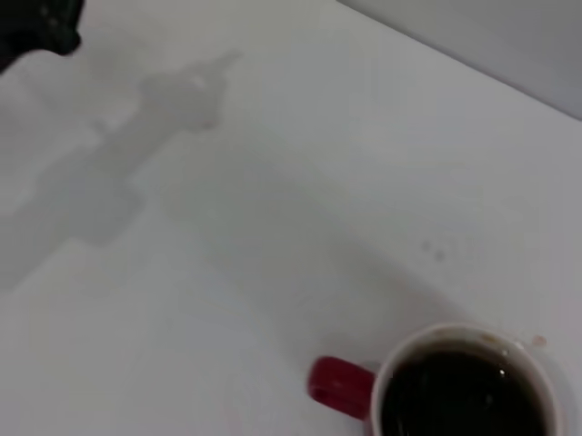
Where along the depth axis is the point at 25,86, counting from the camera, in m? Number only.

0.506

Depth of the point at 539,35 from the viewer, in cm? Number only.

36.0

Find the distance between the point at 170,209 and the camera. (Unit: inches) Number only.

16.2

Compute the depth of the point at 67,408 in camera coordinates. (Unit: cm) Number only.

34.8

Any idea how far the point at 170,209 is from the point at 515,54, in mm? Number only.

270

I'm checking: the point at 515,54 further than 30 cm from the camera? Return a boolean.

True

